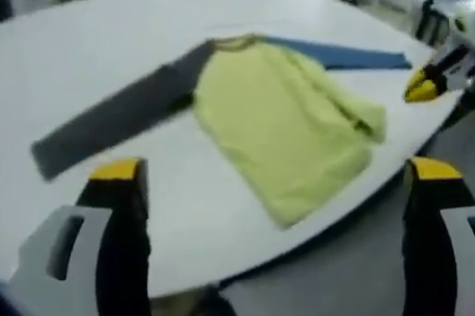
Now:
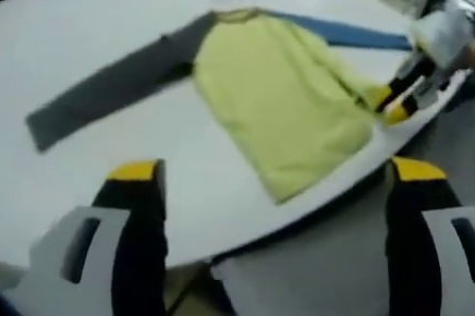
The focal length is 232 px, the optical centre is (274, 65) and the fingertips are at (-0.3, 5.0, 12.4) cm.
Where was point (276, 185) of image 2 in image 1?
[280, 212]
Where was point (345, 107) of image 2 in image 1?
[344, 133]
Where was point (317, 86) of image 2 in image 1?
[316, 112]
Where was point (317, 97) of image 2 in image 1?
[316, 124]
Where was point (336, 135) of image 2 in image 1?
[335, 161]
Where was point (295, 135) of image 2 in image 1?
[296, 163]
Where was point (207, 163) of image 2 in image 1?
[211, 193]
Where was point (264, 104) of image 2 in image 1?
[264, 133]
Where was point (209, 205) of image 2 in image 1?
[215, 232]
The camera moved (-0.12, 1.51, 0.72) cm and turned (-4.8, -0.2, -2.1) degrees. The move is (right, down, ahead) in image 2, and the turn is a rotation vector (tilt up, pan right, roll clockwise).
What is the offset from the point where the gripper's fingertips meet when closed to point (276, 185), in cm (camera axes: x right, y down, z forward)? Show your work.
Match in image 1: (280, 212)
Lens distortion: too large to triangulate
Depth by eye ≈ 23.1 cm
Right of the camera ≈ 0.3 cm
Down from the camera ≈ 13.3 cm
From the fingertips = (right, down, depth) - fingertips = (0.3, 13.3, 23.1) - (-0.3, 5.0, 12.4) = (0.6, 8.3, 10.7) cm
Between the fingers? no
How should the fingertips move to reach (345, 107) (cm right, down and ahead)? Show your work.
Match in image 1: (344, 133)
Lens distortion: small
Corrected for the turn = (344, 133) rotated by (4.8, 0.2, 2.1) degrees = (341, 115)
Parallax in y = 115 - 107 = 8 px, too small to triangulate
Depth by eye ≈ 32.5 cm
Right of the camera ≈ 10.5 cm
Down from the camera ≈ 6.2 cm
From the fingertips = (right, down, depth) - fingertips = (10.5, 6.2, 32.5) - (-0.3, 5.0, 12.4) = (10.8, 1.2, 20.1) cm
Between the fingers? no
